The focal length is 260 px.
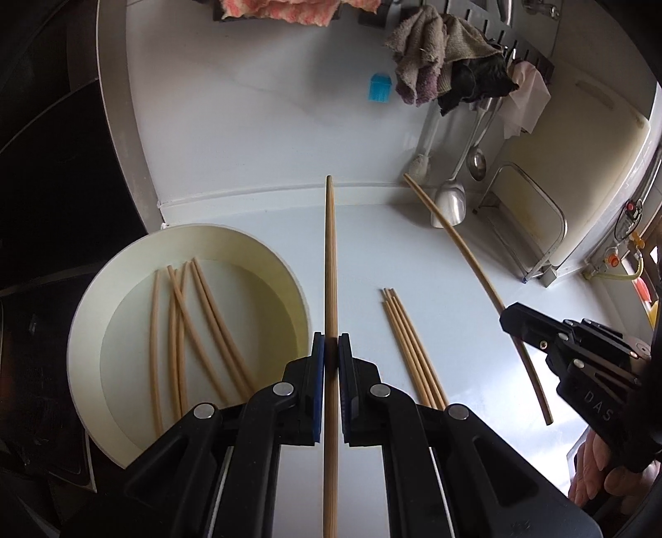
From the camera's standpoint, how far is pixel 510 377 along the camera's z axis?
0.29 meters

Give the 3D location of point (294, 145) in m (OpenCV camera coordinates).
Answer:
(-0.058, -0.205, 0.359)

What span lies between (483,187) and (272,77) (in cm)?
51.0

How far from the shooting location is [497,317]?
355mm

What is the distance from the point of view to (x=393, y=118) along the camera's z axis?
35.3cm

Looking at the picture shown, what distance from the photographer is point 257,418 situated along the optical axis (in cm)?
6.3

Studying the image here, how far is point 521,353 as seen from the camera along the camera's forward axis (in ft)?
0.43

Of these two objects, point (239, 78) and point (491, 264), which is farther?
point (491, 264)

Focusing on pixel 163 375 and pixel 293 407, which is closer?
pixel 293 407

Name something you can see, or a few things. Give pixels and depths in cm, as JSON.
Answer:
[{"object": "hanging spatula", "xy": [448, 203], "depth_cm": 41.6}, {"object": "white bowl", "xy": [198, 231], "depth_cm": 28.5}, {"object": "counter", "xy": [413, 257], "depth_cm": 40.9}]

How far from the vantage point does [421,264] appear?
0.40 metres

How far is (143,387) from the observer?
20.3cm

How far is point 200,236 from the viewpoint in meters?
0.29

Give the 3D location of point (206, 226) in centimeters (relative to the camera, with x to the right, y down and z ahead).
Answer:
(-15.3, -6.1, 28.1)

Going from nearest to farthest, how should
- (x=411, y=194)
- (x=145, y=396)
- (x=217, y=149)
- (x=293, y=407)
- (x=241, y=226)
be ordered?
(x=293, y=407) → (x=145, y=396) → (x=217, y=149) → (x=241, y=226) → (x=411, y=194)

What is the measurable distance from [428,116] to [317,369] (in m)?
0.45

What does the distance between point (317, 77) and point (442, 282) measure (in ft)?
1.21

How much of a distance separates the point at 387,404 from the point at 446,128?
1.586ft
